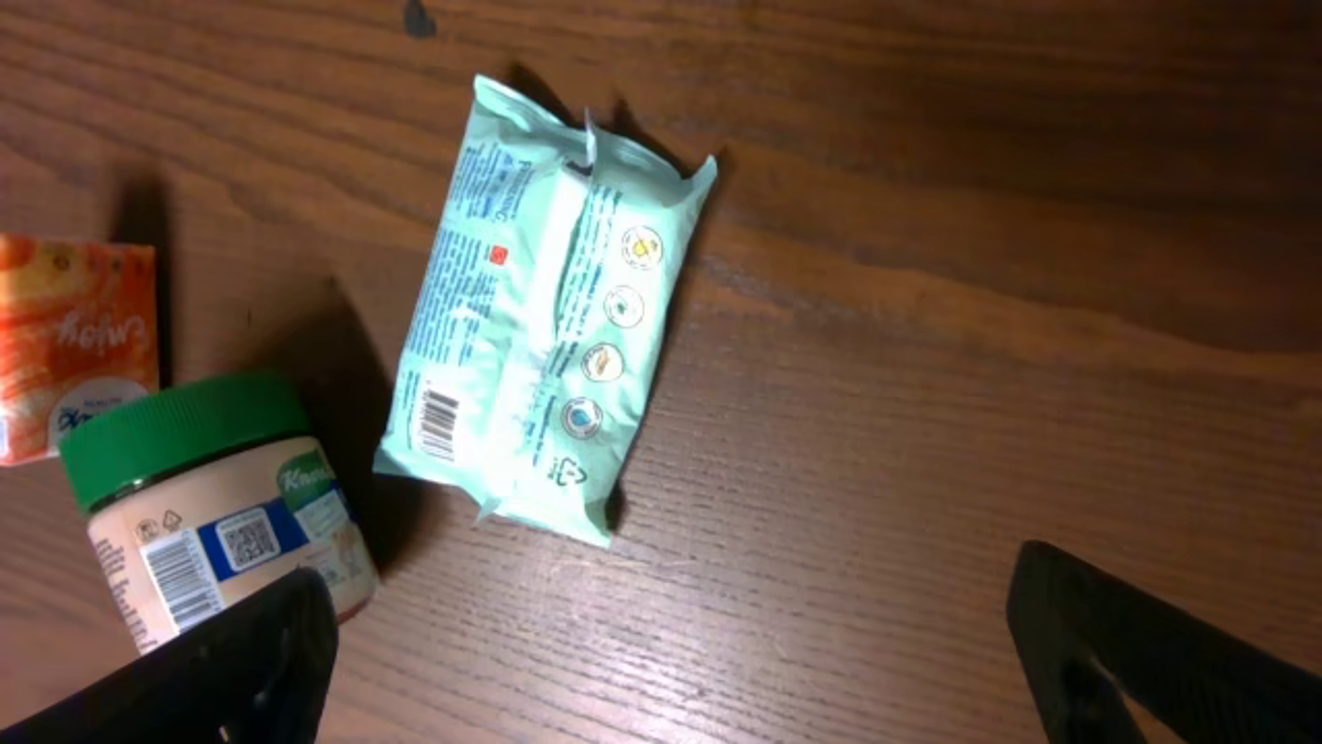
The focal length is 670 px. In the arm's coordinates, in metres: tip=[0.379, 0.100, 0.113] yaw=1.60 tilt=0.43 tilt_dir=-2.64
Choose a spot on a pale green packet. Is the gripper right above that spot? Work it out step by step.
Pale green packet: at (571, 207)
Where the gripper would land: (734, 461)
Gap right in the picture ≈ -0.046 m
Gap up in the picture ≈ 0.077 m
Picture right, in the arm's axes = (cos(yaw), sin(yaw)) = (cos(1.60), sin(1.60)) = (-0.029, 1.000)
Picture up, in the arm's axes = (-sin(yaw), cos(yaw)) = (-1.000, -0.029)
Move = gap right * picture right + gap up * picture up = -0.046 * (-0.029, 1.000) + 0.077 * (-1.000, -0.029) = (-0.076, -0.048) m
Target = tip + move = (0.379, 0.100) + (-0.076, -0.048) = (0.303, 0.052) m
Length of the move = sqrt((-0.076)^2 + (-0.048)^2) = 0.090 m
Lined up (within 0.02 m)? 0.090 >= 0.02, so no
